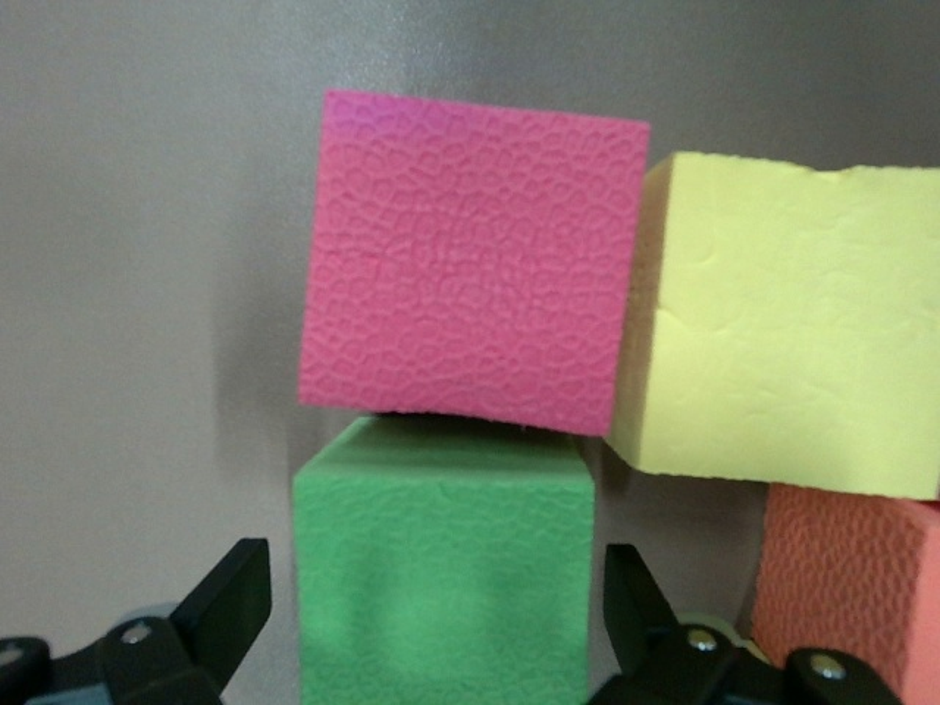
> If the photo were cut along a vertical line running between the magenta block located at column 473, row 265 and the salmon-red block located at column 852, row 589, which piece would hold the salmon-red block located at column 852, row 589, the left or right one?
right
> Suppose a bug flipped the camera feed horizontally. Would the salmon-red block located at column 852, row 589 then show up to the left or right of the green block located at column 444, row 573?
left
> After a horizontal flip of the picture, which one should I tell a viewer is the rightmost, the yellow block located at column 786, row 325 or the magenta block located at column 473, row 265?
the magenta block
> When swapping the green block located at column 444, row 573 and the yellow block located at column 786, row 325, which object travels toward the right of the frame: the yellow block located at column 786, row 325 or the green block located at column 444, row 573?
the green block
